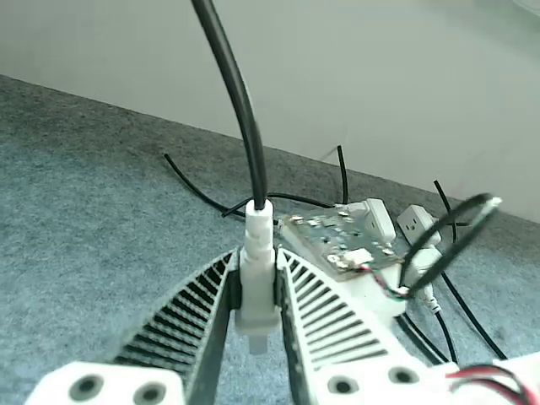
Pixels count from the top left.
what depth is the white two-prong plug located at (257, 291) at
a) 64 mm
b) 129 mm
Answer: b
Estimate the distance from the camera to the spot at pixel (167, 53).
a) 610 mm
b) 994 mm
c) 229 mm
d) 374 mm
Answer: d
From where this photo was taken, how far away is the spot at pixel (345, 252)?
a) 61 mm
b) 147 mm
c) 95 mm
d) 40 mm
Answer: b
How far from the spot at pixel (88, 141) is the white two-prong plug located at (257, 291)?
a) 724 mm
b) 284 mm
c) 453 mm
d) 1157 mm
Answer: b
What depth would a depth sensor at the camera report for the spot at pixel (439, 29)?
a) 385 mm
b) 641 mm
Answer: a
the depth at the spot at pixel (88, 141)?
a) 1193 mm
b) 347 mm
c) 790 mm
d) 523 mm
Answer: b
